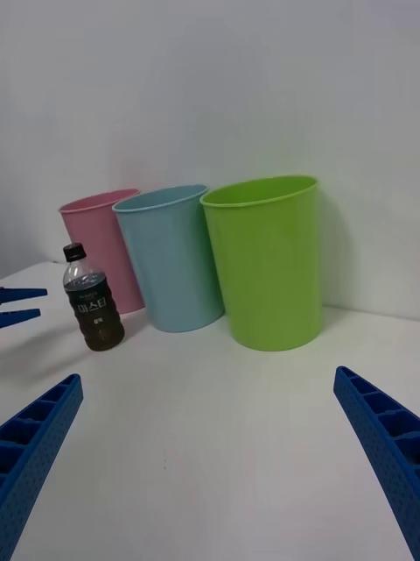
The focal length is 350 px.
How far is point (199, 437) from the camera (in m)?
0.387
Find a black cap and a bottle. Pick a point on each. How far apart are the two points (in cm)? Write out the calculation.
Black cap: pixel (72, 252), depth ≈ 53.8 cm
Bottle: pixel (89, 293), depth ≈ 54.4 cm
Offset across the image ≈ 7.0 cm
Depth offset = 54.4 - 53.8 = 0.6 cm
Total distance = √(offset across the image² + depth offset²) = √(7.0² + 0.6²) = 7.0 cm
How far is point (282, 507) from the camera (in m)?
0.302
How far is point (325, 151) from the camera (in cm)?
47.6
